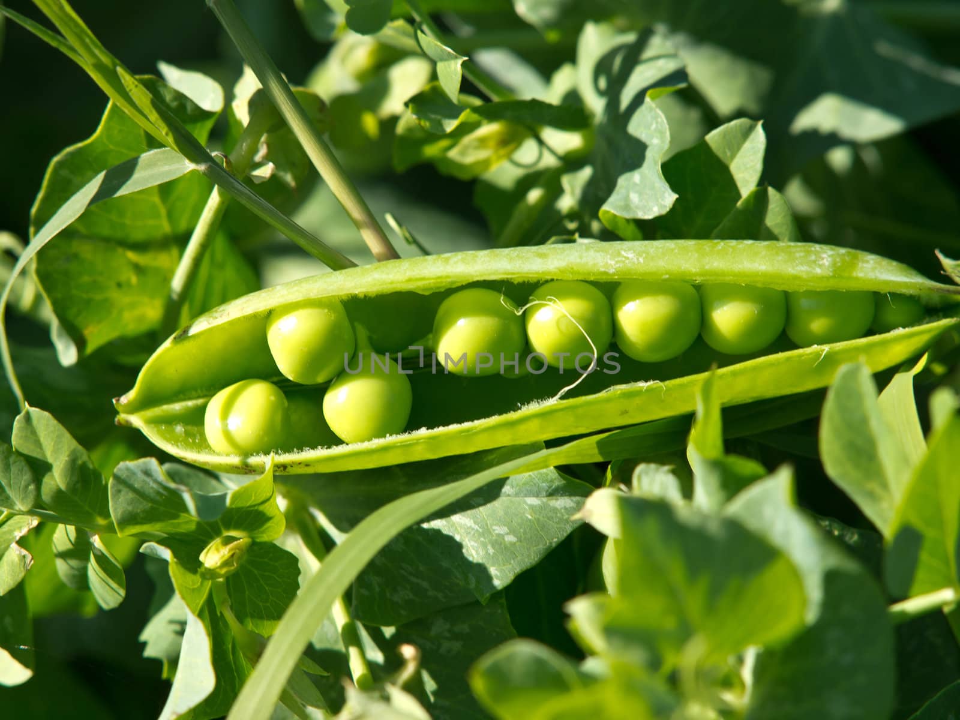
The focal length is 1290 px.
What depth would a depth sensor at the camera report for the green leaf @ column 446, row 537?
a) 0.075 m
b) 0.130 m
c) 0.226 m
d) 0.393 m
b
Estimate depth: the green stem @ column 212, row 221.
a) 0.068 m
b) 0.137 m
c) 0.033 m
b
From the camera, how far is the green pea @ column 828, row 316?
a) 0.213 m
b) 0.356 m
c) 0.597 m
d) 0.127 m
d
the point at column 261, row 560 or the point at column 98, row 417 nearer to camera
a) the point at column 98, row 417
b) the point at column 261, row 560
b
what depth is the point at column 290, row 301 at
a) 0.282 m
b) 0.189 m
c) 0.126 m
c
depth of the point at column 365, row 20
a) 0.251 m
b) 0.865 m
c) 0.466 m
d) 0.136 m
d
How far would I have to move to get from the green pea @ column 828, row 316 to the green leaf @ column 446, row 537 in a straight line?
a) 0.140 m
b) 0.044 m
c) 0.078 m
b
